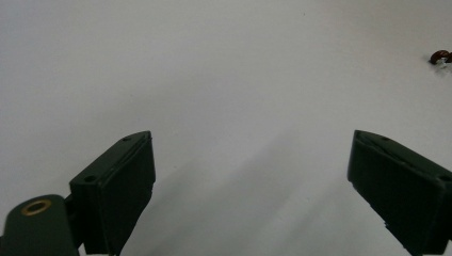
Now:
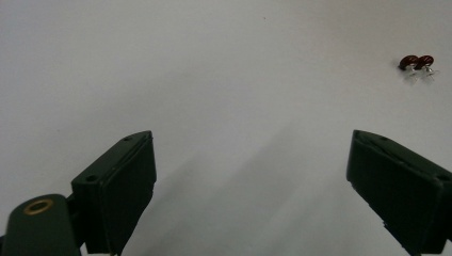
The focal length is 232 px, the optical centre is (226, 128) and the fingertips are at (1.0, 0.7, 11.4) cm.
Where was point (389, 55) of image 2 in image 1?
[420, 50]
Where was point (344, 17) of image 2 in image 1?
[376, 16]
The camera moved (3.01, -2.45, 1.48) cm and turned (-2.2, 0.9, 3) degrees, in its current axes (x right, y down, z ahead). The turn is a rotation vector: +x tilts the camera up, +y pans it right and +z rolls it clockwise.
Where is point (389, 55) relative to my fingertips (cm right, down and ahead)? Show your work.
In image 1: (420, 50)
Lens distortion: small
With the camera's turn undone = (420, 50) rotated by (2.2, -0.9, -3) degrees = (412, 31)
Shift in y = 31 − 55 = -24 px
Pixels from centre = 31 − 128 = -97 px
Depth = (focal length × move down − pixels from centre × move ahead) / shift = (232 × (-2.45) − (-97) × 1.48) / (-24) = (-568.4 − (-143.56)) / (-24) = -424.84 / (-24) = 17.7 cm
Right of the camera ≈ 12.6 cm
Down from the camera ≈ -5.6 cm
From the fingertips = (right, down, depth) − fingertips = (12.6, -5.6, 17.7) − (1.0, 0.7, 11.4) = (11.6, -6.3, 6.3) cm
Between the fingers? no
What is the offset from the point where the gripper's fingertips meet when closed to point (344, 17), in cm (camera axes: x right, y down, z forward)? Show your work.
In image 1: (376, 16)
Lens distortion: small
With the camera's turn undone = (376, 16) rotated by (2.2, -0.9, -3) degrees = (368, -2)
Shift in x = 368 − 344 = 24 px
Pixels from centre = 368 − 226 = 142 px
Depth = (focal length × move right − pixels from centre × move ahead) / shift = (232 × 3.01 − 142 × 1.48) / 24 = (698.32 − 210.16) / 24 = 488.16 / 24 = 20.3 cm
Right of the camera ≈ 10.5 cm
Down from the camera ≈ -9.8 cm
From the fingertips = (right, down, depth) − fingertips = (10.5, -9.8, 20.3) − (1.0, 0.7, 11.4) = (9.5, -10.5, 8.9) cm
Between the fingers? no
